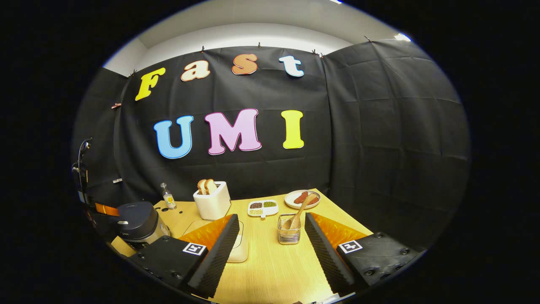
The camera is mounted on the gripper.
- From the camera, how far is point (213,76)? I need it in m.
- 0.750 meters
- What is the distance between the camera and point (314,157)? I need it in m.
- 1.053 meters
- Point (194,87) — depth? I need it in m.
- 0.721 meters
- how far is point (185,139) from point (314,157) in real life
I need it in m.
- 0.963 meters
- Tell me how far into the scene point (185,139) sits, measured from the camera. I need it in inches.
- 29.8 inches
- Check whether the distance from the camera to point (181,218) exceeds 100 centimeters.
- no
